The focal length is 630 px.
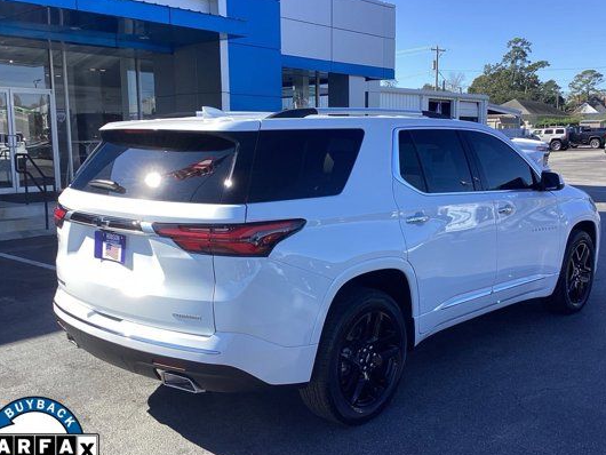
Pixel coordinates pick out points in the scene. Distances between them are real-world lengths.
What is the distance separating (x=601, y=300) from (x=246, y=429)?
4.50 metres

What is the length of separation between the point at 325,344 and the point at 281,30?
14400mm

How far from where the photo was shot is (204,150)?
342cm

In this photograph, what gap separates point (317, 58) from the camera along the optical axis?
1770 centimetres

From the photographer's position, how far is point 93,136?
54.4ft

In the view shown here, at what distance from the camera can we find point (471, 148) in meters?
4.87

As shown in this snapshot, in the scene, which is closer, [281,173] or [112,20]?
[281,173]

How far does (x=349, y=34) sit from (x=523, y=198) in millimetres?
14644

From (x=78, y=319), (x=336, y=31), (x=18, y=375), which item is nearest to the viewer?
(x=78, y=319)

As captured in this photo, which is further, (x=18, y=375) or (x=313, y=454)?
(x=18, y=375)

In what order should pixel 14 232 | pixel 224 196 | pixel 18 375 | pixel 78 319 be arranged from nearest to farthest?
pixel 224 196
pixel 78 319
pixel 18 375
pixel 14 232

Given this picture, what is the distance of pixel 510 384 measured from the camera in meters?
4.39

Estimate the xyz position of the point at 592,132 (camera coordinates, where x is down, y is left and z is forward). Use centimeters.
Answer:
(-788, -2391, 5116)

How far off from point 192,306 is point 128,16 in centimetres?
950

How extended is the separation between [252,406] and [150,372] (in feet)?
3.19

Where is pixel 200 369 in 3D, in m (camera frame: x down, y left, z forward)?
(0.73, 0.52, 3.22)

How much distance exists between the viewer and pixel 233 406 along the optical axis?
4.14 meters

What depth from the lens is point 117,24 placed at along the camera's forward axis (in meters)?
12.6

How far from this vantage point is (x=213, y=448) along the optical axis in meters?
3.61

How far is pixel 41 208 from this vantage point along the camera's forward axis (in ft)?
39.7

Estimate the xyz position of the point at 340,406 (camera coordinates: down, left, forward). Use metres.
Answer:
(1.05, -0.22, 3.67)

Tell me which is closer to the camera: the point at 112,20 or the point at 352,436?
the point at 352,436

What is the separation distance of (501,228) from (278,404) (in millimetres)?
2179
